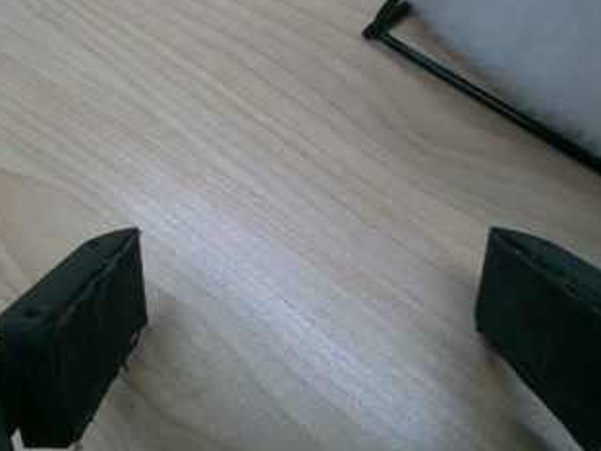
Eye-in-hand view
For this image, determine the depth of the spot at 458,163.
4.9 inches
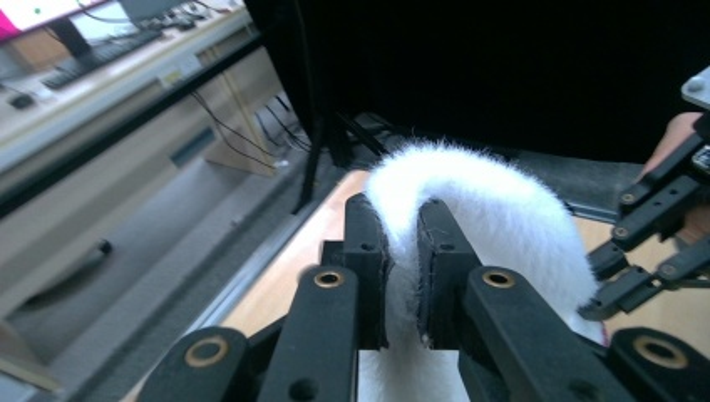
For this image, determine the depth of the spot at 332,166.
71.2 inches
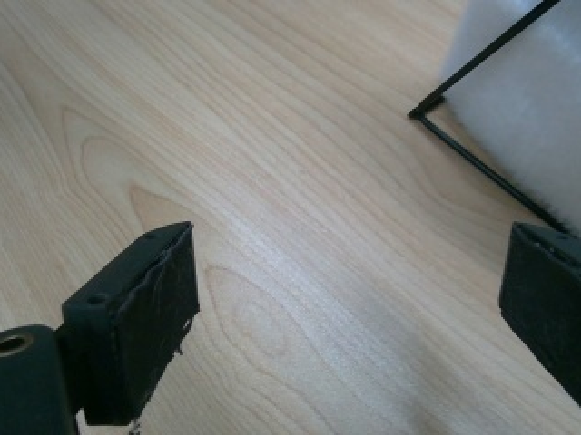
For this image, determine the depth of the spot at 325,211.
6.6 inches
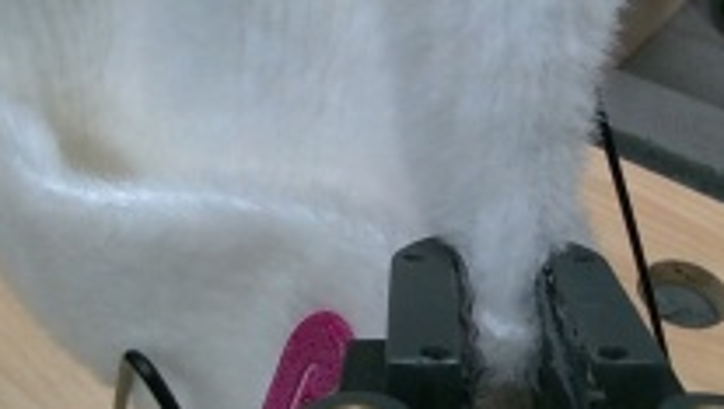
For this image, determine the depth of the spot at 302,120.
5.5 inches
